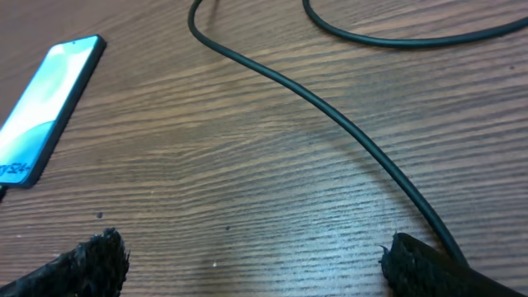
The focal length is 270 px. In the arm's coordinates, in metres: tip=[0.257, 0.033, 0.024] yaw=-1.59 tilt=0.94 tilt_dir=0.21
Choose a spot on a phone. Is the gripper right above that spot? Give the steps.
Phone: pixel (37, 120)
Going straight down, the gripper lands at: (284, 255)
Error right in the image ≈ -0.217 m
Error up in the image ≈ 0.114 m
Image right, in the arm's axes = (cos(yaw), sin(yaw)) = (cos(-1.59), sin(-1.59)) = (-0.019, -1.000)
Image up, in the arm's axes = (-sin(yaw), cos(yaw)) = (1.000, -0.019)
Move = error right · image right + error up · image up = -0.217 · (-0.019, -1.000) + 0.114 · (1.000, -0.019) = (0.118, 0.215) m
Target = tip + move = (0.257, 0.033) + (0.118, 0.215) = (0.375, 0.248) m
Length of the move = √(0.118² + 0.215²) = 0.245 m
Lined up (within 0.02 m)? 0.245 ≥ 0.02, so no
